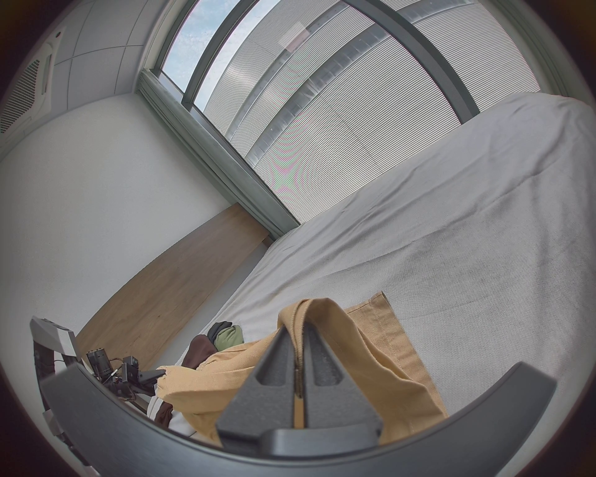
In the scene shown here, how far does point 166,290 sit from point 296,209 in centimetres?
104.0

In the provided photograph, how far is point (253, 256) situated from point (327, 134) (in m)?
1.000

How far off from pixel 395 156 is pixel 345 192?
15.43 inches

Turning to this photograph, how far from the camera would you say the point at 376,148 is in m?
0.825

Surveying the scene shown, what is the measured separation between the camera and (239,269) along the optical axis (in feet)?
3.537

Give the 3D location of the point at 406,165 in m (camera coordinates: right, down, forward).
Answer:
(0.492, -0.327, 0.601)

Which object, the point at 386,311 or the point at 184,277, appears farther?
the point at 184,277

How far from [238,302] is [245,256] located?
18.96 inches

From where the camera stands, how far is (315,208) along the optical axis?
1190mm

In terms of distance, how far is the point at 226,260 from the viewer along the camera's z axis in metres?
1.035

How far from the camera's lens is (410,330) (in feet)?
0.497

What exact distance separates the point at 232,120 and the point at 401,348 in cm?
156.2

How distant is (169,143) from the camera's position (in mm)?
1117

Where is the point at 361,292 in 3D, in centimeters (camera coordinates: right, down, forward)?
(11.4, 9.4, 26.5)

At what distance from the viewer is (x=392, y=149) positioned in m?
0.789

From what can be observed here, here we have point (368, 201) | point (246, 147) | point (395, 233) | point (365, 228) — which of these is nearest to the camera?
point (395, 233)

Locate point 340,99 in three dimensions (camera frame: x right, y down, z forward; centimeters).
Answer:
(25.5, -82.1, 75.1)

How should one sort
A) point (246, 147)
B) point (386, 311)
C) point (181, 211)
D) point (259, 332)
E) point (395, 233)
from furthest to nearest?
1. point (246, 147)
2. point (181, 211)
3. point (259, 332)
4. point (395, 233)
5. point (386, 311)

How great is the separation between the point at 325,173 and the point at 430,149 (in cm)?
64.4

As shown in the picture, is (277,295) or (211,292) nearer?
(277,295)

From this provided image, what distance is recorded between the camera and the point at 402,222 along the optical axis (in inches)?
13.14

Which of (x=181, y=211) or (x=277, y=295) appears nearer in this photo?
(x=277, y=295)

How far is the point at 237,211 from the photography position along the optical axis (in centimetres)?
127.2
